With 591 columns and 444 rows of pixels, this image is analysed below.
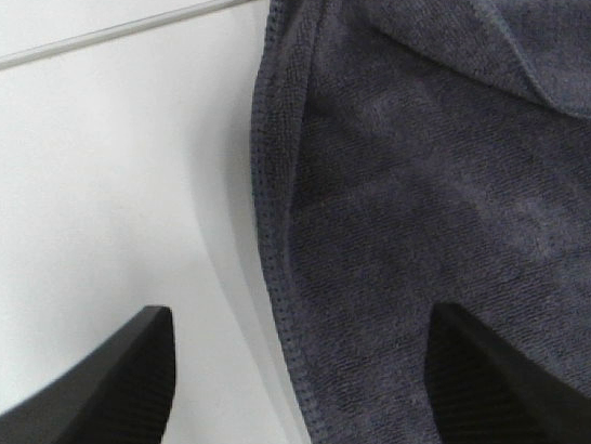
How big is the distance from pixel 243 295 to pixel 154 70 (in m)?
0.087

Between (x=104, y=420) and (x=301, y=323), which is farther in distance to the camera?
(x=301, y=323)

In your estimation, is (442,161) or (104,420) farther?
(442,161)

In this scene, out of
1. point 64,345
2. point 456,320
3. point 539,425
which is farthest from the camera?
point 64,345

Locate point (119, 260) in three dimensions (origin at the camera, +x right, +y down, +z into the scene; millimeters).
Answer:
(-61, 13, 187)

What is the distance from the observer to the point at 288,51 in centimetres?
19.3

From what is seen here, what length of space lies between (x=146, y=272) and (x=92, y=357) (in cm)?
9.7

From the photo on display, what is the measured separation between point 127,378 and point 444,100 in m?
0.159

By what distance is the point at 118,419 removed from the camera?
88 mm

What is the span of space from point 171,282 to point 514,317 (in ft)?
0.416

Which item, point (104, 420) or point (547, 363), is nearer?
point (104, 420)

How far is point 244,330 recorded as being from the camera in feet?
0.625

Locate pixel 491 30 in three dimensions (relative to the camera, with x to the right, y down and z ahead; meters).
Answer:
(0.072, -0.070, 0.193)

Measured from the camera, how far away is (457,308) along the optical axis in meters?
0.115

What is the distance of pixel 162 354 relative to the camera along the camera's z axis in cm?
11.0

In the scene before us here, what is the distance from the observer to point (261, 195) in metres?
0.191

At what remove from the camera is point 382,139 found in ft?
0.657

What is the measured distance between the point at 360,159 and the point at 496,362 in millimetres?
117

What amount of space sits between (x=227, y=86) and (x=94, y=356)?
0.126 m

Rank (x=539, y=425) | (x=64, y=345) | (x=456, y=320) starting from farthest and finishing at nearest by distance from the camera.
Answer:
(x=64, y=345) → (x=456, y=320) → (x=539, y=425)

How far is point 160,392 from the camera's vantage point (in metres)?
0.110

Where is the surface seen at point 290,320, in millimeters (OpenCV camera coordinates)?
(-2, 35, 191)

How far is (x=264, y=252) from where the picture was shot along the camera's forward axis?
0.624ft
